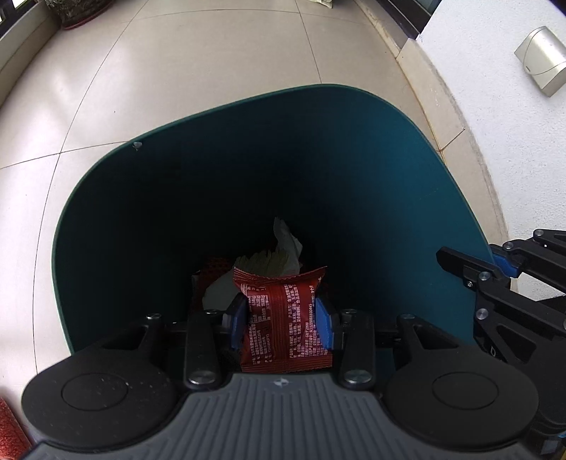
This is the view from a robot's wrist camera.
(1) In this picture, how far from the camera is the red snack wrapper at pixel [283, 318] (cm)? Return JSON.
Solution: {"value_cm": 13.2}
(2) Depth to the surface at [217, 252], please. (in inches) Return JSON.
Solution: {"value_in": 11.8}
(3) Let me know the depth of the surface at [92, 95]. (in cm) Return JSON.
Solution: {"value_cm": 44.5}
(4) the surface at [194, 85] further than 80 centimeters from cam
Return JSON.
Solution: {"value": false}
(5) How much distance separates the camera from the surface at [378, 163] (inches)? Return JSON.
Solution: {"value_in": 7.0}
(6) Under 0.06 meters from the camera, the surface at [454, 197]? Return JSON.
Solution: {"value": false}
